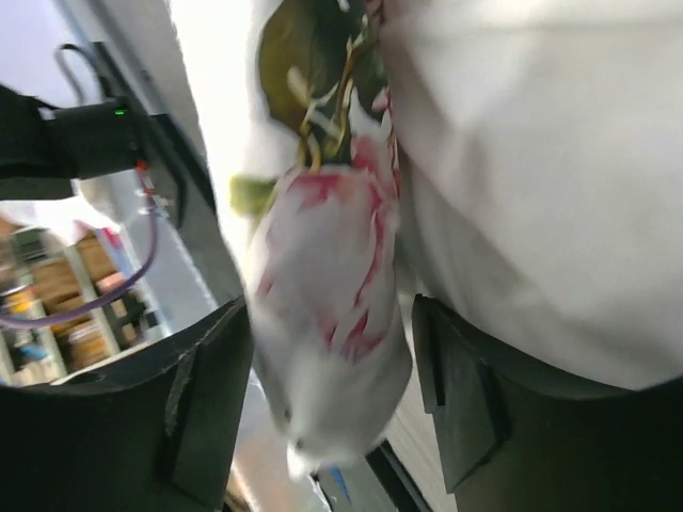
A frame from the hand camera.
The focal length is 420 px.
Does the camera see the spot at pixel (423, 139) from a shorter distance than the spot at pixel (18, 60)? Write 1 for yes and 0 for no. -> 1
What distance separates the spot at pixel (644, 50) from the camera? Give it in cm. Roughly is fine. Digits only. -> 8
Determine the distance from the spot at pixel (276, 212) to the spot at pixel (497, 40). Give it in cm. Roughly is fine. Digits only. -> 7
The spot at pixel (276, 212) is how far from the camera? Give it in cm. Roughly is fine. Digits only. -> 9
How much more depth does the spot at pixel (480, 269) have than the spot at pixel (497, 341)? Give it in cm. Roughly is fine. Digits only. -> 3
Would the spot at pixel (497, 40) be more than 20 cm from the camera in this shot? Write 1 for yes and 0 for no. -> 0
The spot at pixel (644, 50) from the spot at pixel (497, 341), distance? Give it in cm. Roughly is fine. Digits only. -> 7
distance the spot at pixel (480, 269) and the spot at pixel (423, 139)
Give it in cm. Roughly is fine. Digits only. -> 4
